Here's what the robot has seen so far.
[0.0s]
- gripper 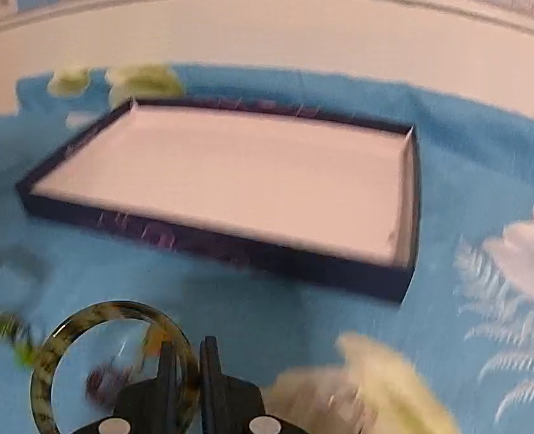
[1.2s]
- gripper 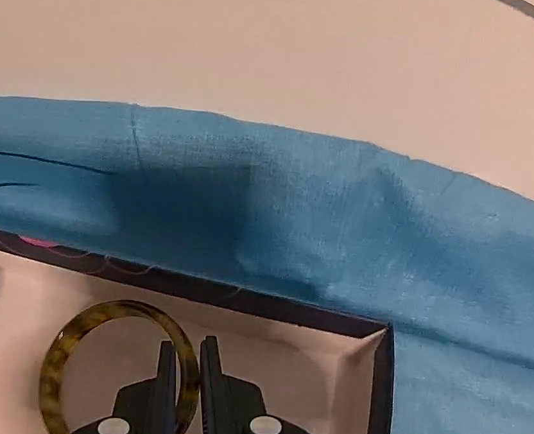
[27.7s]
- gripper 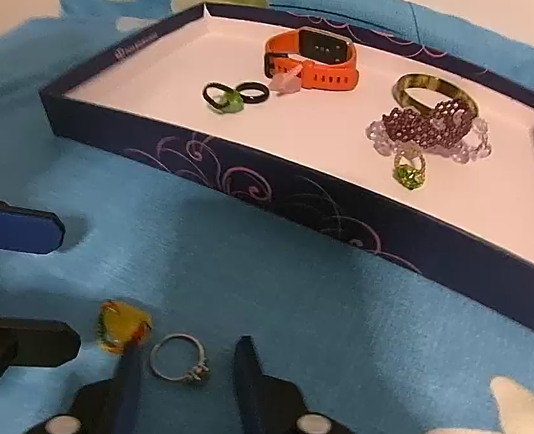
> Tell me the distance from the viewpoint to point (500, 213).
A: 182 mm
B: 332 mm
A
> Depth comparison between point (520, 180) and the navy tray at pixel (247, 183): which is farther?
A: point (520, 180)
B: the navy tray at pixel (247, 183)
A
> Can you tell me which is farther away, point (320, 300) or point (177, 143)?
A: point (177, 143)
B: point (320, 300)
A
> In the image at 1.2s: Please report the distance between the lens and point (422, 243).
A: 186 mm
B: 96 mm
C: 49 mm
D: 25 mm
A
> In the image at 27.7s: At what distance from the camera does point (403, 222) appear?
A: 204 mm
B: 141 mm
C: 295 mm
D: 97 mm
B
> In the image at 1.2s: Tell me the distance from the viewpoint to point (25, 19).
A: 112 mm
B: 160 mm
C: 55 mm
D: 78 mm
B
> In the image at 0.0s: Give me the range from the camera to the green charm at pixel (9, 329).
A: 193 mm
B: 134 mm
A
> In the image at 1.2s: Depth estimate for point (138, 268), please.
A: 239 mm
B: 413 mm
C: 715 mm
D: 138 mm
D
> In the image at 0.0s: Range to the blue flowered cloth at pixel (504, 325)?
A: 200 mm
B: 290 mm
A
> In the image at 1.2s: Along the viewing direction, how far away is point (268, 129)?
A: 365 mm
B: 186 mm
B
